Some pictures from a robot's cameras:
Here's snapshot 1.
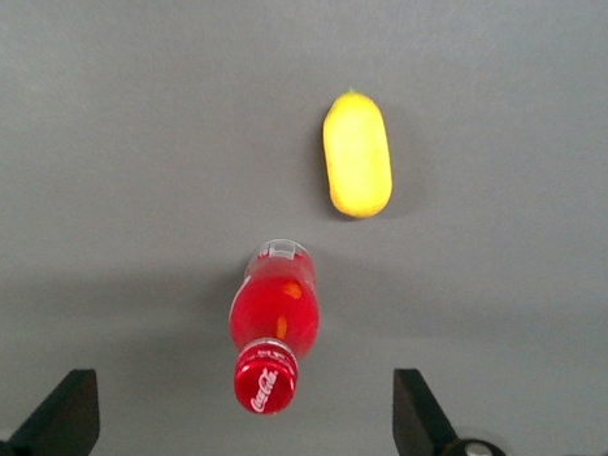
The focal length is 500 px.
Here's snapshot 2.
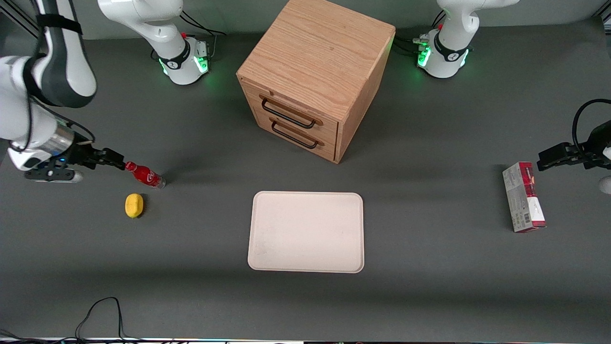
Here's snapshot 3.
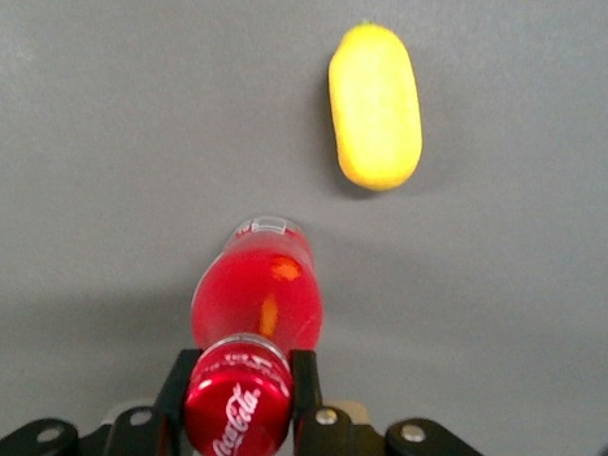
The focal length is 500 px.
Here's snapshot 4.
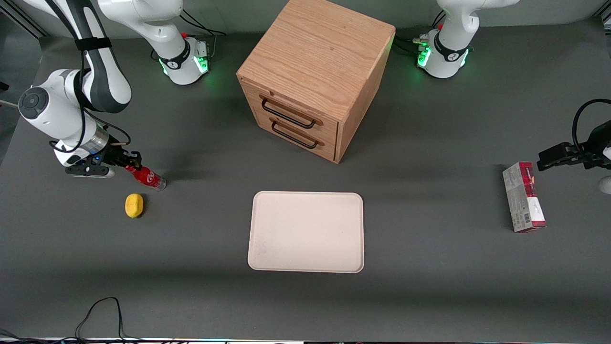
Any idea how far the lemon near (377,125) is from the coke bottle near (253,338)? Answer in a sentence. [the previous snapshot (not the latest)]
I'd say 16.1 cm.

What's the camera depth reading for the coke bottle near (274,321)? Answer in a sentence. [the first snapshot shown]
The camera is 24.8 cm from the coke bottle near (274,321).

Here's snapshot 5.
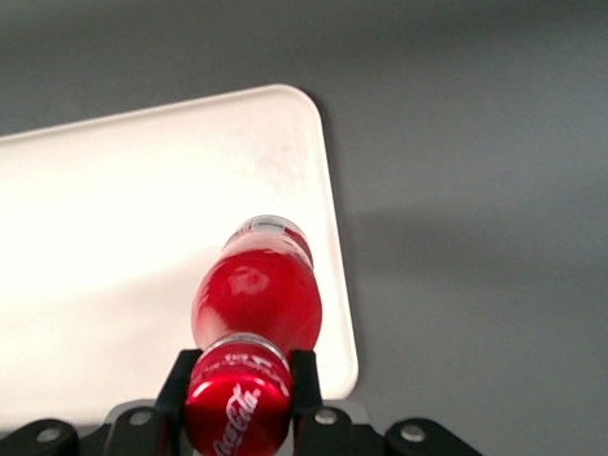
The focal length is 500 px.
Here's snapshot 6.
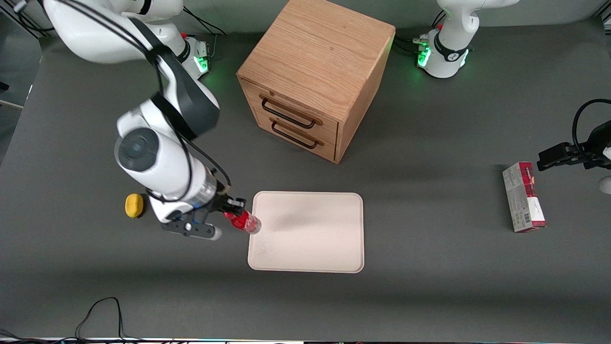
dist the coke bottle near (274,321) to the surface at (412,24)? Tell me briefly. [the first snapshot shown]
24.9 cm

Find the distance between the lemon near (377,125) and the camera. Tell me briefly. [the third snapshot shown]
25.8 cm.

